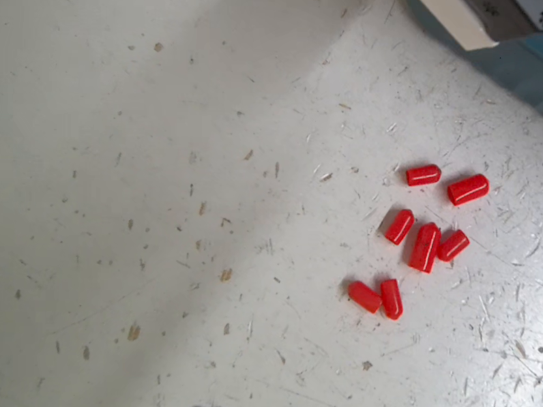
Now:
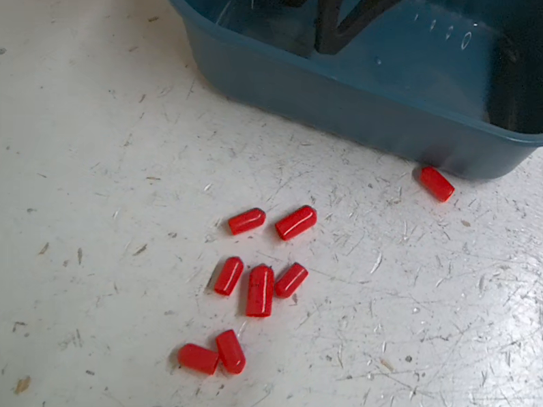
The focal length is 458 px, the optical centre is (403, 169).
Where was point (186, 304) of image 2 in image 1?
[359, 241]
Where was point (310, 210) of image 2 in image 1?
[483, 181]
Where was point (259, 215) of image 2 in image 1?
[435, 172]
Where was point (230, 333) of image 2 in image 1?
[393, 281]
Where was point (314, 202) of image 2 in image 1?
[486, 169]
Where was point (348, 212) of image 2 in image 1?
[517, 188]
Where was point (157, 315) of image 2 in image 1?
[334, 245]
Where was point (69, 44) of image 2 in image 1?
out of view
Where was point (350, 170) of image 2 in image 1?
[529, 142]
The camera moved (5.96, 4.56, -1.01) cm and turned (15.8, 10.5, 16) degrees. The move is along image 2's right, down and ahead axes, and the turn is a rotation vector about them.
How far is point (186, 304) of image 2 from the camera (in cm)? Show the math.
Same point in image 1: (359, 241)
Lens distortion: small, but non-square pixels can throw off triangulation
Estimated depth: about 21.9 cm
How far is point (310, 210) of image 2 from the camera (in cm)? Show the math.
Same point in image 1: (483, 181)
Lens distortion: small
Corrected for the turn = (483, 181) rotated by (-15.8, -10.5, -16) degrees = (419, 297)
Parallax in x = 419 - 310 = 109 px
Pixels from centre = 419 - 403 = 16 px
Depth = (focal length * move right - pixels from centre * move ahead) / parallax = (458 * 5.96 - 16 * (-1.01)) / 109 = (2729.68 - (-16.16)) / 109 = 2745.84 / 109 = 25.2 cm
